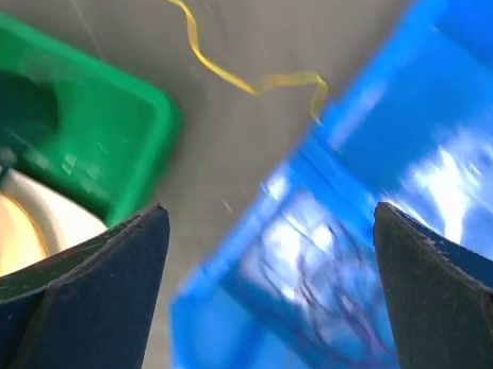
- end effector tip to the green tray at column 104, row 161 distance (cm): 27.4
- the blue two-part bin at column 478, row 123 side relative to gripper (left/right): right
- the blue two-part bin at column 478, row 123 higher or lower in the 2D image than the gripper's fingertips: higher
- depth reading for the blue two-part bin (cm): 32.1
